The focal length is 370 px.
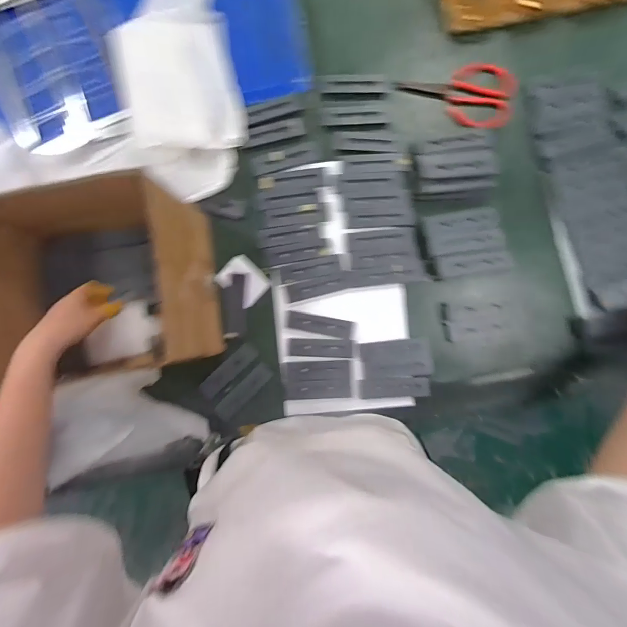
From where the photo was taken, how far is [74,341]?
0.447 metres

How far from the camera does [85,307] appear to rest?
1.532 ft

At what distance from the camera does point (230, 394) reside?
60.6 centimetres

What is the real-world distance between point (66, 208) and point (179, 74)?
285 millimetres

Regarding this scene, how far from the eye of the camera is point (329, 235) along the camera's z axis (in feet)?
2.022

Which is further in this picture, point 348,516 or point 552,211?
point 552,211

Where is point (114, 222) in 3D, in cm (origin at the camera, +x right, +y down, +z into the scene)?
(-31.4, -14.4, 59.1)

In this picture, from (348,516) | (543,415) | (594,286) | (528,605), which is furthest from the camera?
(543,415)

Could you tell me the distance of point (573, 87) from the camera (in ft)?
1.906

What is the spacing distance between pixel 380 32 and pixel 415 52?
6.6cm

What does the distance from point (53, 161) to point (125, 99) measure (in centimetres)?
15.6

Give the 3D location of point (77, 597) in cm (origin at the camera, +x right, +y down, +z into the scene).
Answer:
(-18.2, 21.8, 29.0)

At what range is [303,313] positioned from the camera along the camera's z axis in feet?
2.016

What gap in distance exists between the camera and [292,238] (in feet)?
2.030

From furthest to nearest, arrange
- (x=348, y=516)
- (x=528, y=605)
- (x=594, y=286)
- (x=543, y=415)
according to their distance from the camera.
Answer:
1. (x=543, y=415)
2. (x=594, y=286)
3. (x=348, y=516)
4. (x=528, y=605)

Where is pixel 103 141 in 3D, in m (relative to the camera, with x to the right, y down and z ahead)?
(-0.347, -0.285, 0.619)

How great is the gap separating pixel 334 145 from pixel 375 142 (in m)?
0.066

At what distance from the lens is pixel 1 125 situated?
0.614 m

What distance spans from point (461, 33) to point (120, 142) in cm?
59.3

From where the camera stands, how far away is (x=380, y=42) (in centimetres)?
60.1

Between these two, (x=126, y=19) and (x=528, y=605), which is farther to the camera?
(x=126, y=19)

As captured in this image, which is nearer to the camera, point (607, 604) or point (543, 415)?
point (607, 604)

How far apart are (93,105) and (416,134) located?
1.753ft
